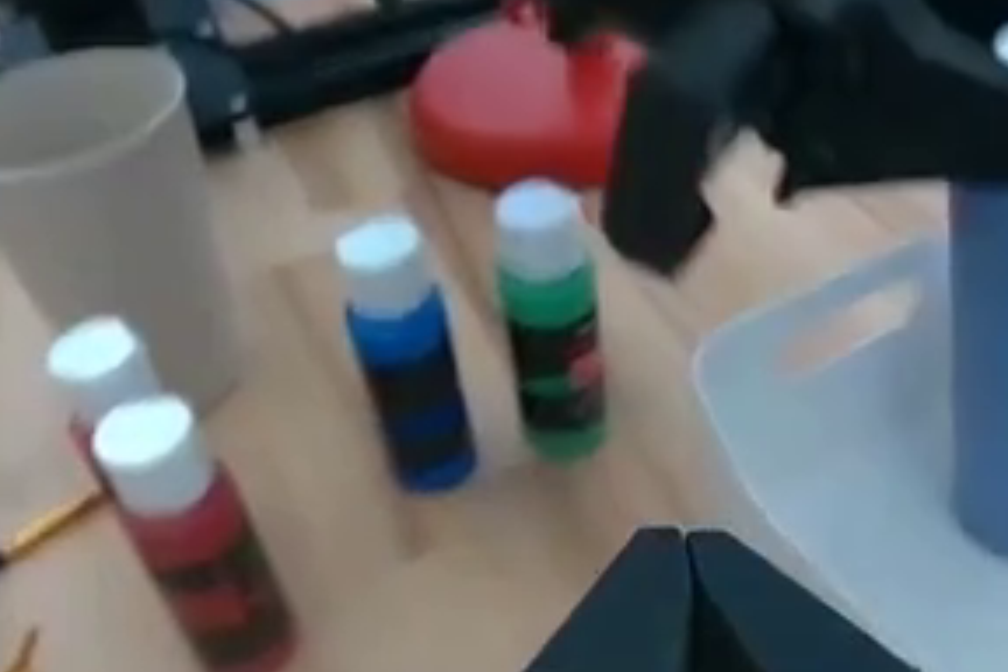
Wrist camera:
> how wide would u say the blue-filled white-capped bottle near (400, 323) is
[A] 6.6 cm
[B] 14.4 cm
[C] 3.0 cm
C
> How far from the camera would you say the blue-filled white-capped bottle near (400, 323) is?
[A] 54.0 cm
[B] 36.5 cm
B
